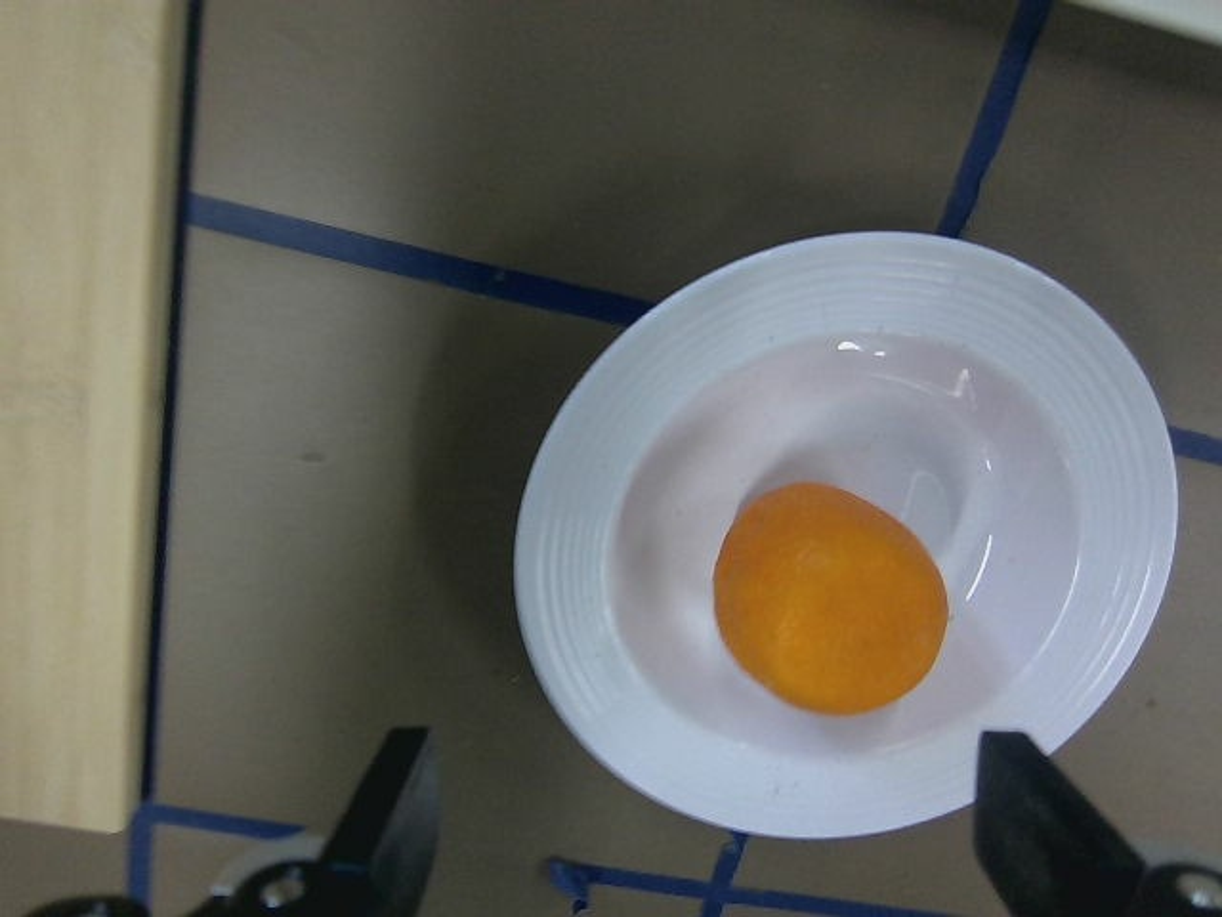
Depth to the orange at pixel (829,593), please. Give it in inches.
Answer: 11.8 inches
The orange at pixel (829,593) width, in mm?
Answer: 84 millimeters
